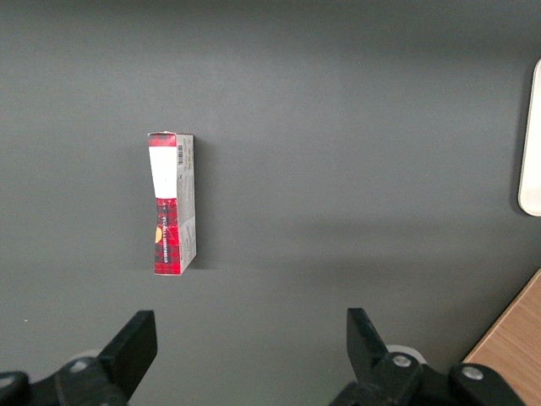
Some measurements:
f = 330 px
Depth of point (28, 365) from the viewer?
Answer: 63.8 centimeters
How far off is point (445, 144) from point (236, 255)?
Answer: 38.7 centimeters
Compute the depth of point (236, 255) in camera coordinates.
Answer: 56.2 centimeters
